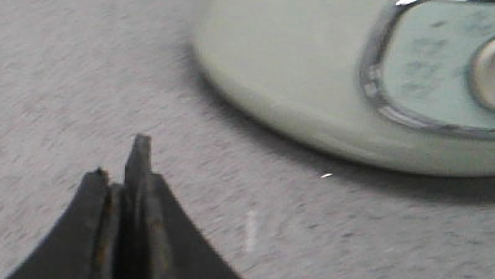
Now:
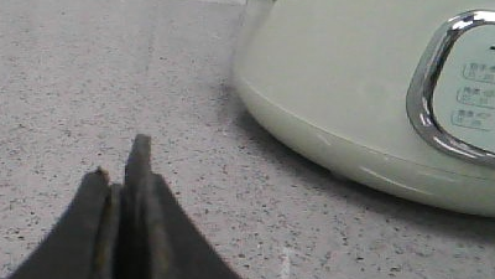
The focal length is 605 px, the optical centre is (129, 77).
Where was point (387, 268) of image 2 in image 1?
[341, 234]
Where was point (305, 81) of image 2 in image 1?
[261, 52]
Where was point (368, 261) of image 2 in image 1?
[322, 227]
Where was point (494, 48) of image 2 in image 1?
[439, 25]
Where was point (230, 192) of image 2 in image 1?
[191, 164]
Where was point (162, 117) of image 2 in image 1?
[124, 85]
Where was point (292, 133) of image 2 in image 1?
[250, 101]
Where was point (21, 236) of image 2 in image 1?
out of view
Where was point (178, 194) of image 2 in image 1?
hidden
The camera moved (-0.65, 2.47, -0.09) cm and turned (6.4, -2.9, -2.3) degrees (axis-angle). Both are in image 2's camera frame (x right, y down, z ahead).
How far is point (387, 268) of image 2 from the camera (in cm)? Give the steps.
Same point in image 1: (341, 234)
Lens distortion: small
With the camera's turn undone = (341, 234) rotated by (-6.4, 2.9, 2.3) degrees = (377, 322)
Shift in y = 322 - 268 = 54 px
Pixels from centre = 322 - 77 = 245 px
Depth = (focal length * move down - pixels from centre * move ahead) / shift = (605 * 2.47 - 245 * (-0.09)) / 54 = (1494.35 - (-22.05)) / 54 = 1516.4 / 54 = 28.1 cm
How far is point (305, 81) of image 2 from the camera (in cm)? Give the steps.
Same point in image 1: (261, 52)
Lens distortion: small
With the camera's turn undone = (261, 52) rotated by (-6.4, 2.9, 2.3) degrees = (293, 126)
Shift in y = 126 - 81 = 45 px
Pixels from centre = 126 - 77 = 49 px
Depth = (focal length * move down - pixels from centre * move ahead) / shift = (605 * 2.47 - 49 * (-0.09)) / 45 = (1494.35 - (-4.41)) / 45 = 1498.76 / 45 = 33.3 cm
